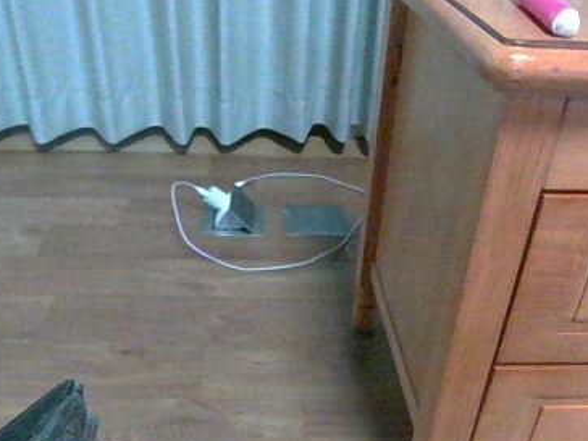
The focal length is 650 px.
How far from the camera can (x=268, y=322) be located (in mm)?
972

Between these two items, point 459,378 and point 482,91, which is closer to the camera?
point 482,91

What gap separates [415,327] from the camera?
0.621 metres

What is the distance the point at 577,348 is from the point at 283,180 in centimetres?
96.7

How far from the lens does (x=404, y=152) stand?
686 millimetres

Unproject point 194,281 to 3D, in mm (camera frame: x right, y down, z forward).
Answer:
(-163, 102, 1053)

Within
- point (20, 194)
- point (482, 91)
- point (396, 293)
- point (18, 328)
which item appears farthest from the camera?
point (20, 194)

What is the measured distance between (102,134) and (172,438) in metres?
0.905

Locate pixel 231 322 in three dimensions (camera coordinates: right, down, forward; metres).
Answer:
(-0.094, 0.155, 0.969)

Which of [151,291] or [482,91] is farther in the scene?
[151,291]

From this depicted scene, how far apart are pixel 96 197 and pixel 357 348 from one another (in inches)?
25.61

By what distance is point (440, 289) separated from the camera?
525mm

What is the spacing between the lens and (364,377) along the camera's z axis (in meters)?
0.873

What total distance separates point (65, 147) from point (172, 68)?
31.4 cm

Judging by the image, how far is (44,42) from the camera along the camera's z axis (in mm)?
1391

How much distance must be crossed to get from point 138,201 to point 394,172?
0.692m

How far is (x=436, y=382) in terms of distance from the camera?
51.6cm

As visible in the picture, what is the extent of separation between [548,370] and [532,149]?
197 millimetres

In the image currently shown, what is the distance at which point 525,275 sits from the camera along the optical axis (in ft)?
1.485

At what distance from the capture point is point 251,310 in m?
0.995

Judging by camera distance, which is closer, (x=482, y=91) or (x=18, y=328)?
(x=482, y=91)

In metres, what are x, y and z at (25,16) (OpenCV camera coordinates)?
(-0.555, -0.418, 1.356)

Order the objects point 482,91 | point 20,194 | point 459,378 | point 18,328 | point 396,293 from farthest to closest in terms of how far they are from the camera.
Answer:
point 20,194
point 18,328
point 396,293
point 459,378
point 482,91
